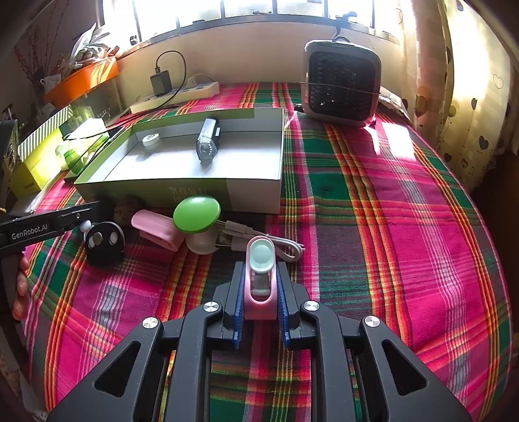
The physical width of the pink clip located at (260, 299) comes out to 1.7 cm.
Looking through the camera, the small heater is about 22.0 cm away.
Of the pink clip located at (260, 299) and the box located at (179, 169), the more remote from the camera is the box.
